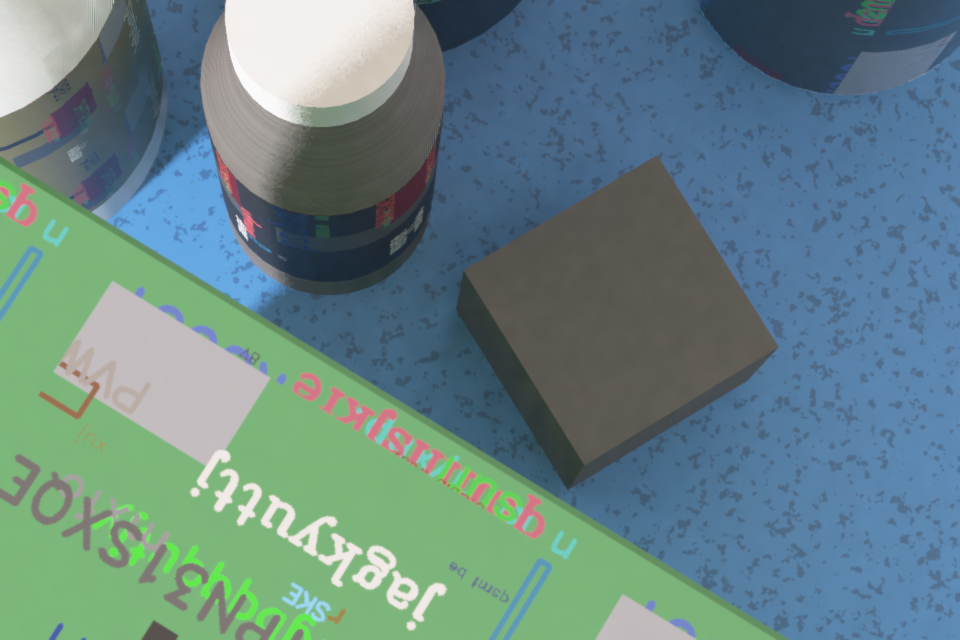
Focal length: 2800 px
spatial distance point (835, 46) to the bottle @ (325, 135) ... 12.7 cm
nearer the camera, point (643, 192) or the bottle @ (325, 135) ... the bottle @ (325, 135)
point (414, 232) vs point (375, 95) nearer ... point (375, 95)
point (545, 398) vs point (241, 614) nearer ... point (241, 614)
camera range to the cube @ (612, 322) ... 52.7 cm
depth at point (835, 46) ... 54.3 cm
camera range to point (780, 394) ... 57.0 cm
